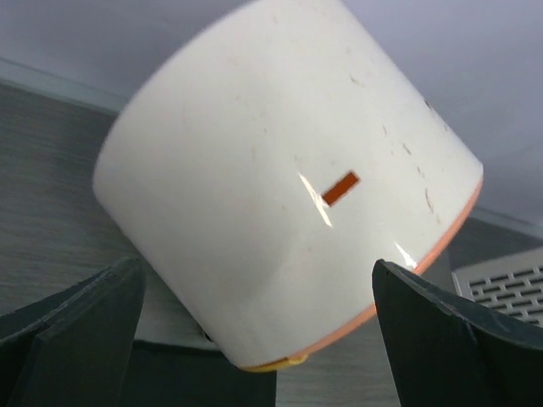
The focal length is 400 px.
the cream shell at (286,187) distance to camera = 8 inches
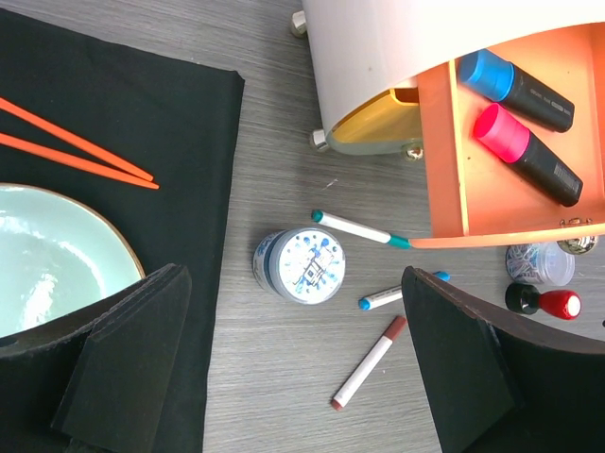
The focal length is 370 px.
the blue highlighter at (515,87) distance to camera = 9 inches
